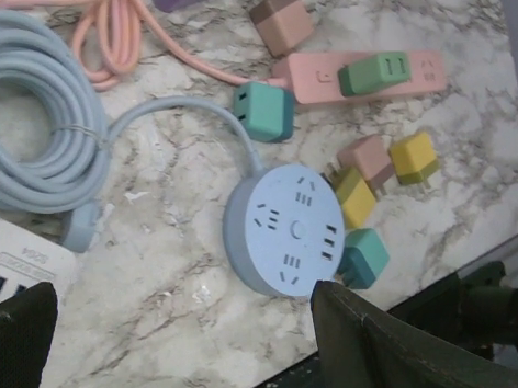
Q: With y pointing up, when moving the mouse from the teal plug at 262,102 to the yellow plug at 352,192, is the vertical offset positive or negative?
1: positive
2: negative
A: 2
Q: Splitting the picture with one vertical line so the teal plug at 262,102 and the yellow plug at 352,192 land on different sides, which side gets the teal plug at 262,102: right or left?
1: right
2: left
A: 2
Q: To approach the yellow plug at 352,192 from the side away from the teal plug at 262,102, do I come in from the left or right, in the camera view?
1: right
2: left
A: 1
